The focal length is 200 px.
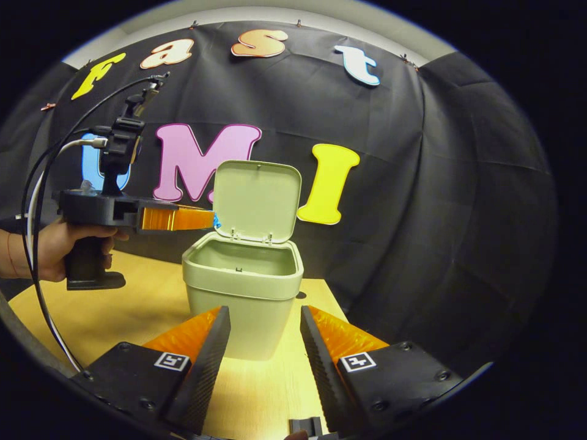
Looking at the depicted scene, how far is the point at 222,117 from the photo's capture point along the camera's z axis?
1.598ft

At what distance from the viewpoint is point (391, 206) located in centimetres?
67.2

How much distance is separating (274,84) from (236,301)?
66.4 centimetres

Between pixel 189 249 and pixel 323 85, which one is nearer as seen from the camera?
pixel 189 249

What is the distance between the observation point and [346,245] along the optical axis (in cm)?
71.4

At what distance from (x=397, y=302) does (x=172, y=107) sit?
3.655 feet

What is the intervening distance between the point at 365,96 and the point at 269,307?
2.481 feet

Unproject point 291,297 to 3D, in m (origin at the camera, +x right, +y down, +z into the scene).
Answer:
(0.000, 0.126, 0.262)

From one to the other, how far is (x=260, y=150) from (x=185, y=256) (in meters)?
0.411

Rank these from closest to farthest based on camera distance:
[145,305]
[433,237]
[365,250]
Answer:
[145,305] < [433,237] < [365,250]

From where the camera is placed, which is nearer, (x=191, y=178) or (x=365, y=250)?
(x=191, y=178)

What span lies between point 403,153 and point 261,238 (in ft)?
1.991

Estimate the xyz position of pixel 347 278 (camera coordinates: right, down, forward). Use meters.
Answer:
(0.230, 0.274, 0.771)

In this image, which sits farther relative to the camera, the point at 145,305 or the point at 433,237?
the point at 433,237

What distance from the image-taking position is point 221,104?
0.472 m

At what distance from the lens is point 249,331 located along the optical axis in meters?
0.271

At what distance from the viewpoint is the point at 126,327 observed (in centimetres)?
28.4

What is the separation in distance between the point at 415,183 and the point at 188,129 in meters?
0.803

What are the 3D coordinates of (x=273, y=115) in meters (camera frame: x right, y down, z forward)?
(-0.047, -0.356, 0.511)

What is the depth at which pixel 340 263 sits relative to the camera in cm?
74.4

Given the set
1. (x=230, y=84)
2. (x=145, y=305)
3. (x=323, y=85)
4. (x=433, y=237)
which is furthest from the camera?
(x=433, y=237)

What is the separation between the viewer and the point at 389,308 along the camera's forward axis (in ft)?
2.103

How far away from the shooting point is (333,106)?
1.729 feet
